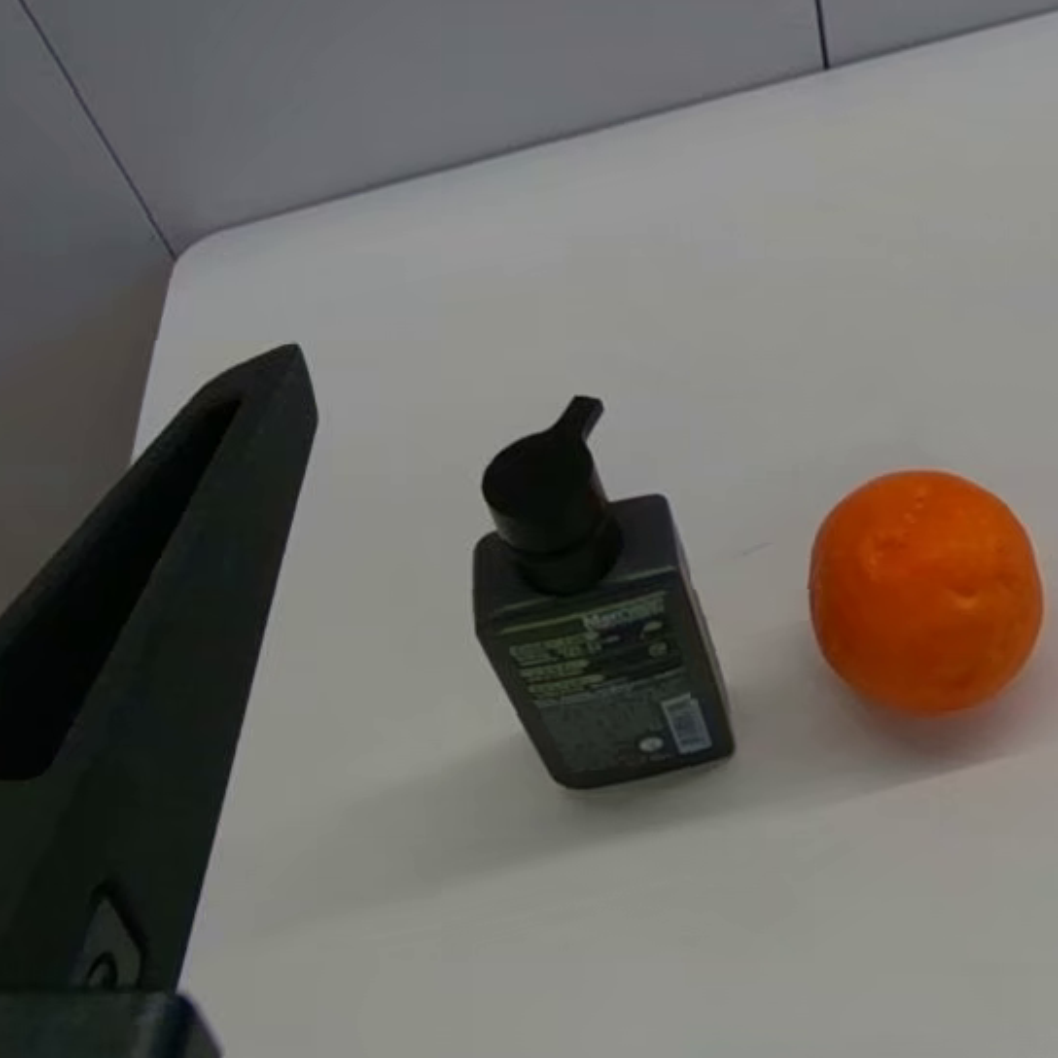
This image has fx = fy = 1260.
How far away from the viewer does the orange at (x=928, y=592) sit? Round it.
38 cm
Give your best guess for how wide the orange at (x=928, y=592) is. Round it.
7 cm
